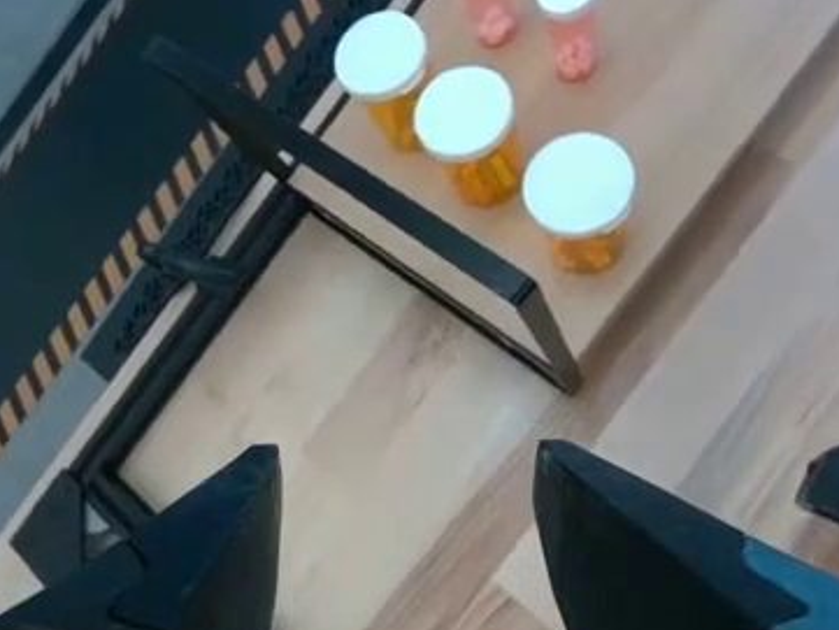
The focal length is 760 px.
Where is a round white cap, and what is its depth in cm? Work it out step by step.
Pixel: (579, 168)
Endpoints: (524, 184), (635, 184)
Size in pixels = 635 − 524 = 111 px
Real size ≈ 4.5 cm
Depth = focal length × real size / size in pixels = 760 × 4.5 / 111 = 30.8 cm
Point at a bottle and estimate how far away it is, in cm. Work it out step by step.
Pixel: (465, 103)
Endpoints: (424, 144), (511, 131)
Size in pixels = √((511 − 424)² + (144 − 131)²) = 88 px
Real size ≈ 3.9 cm
Depth = focal length × real size / size in pixels = 760 × 3.9 / 88 = 33.7 cm
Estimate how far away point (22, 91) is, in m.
1.832
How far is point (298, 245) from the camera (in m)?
0.484
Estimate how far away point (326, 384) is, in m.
0.455
